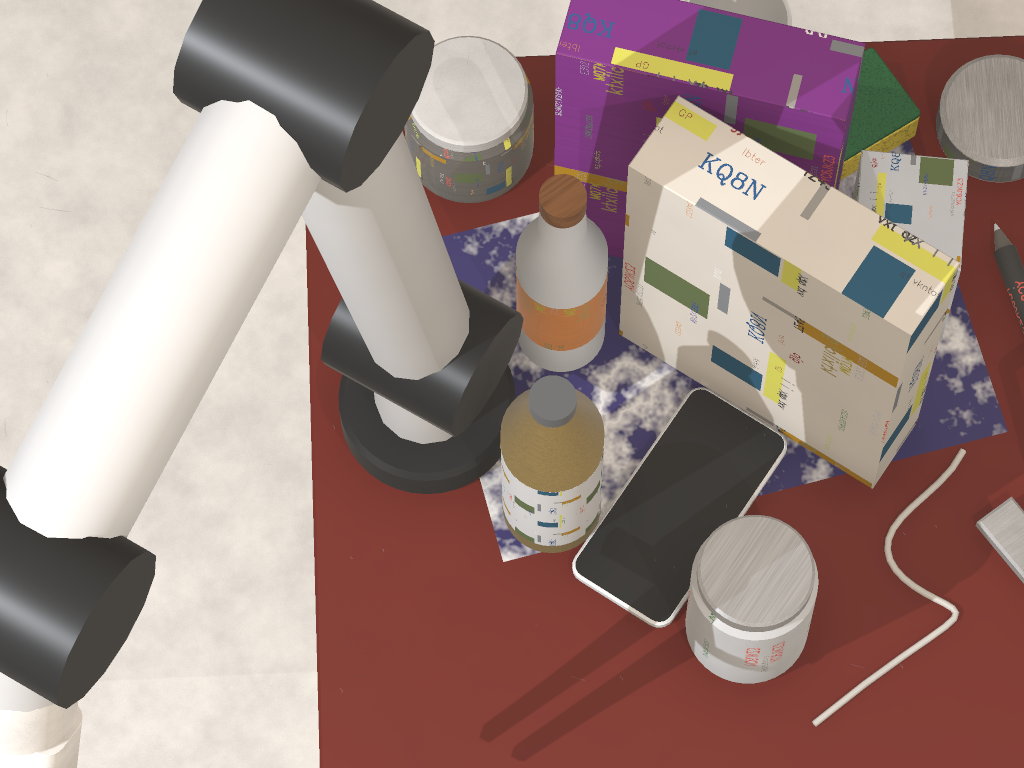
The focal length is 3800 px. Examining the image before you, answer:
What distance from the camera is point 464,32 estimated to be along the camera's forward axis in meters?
3.51

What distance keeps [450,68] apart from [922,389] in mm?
385

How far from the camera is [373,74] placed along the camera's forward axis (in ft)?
6.07

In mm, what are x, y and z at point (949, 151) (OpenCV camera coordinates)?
(302, -161, 2626)

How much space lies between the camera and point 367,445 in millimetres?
2531

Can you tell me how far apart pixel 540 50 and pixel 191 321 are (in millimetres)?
1665

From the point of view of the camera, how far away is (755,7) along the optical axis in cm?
259.6

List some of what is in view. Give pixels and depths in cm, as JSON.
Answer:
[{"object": "box", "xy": [780, 291], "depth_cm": 235.6}, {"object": "jar", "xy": [472, 121], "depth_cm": 254.7}]

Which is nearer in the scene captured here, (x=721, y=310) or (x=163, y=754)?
(x=721, y=310)

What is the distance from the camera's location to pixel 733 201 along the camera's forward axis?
7.615 ft

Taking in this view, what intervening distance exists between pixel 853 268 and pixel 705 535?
298 millimetres

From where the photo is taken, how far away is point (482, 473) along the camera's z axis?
2.55m

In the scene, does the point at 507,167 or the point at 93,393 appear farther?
the point at 507,167

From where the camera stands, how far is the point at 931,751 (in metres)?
2.49

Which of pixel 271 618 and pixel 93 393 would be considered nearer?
pixel 93 393

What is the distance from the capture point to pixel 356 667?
8.246 feet

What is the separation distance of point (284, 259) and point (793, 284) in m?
1.16

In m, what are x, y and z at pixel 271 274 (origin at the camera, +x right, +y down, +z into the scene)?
(-0.217, -0.099, 3.425)
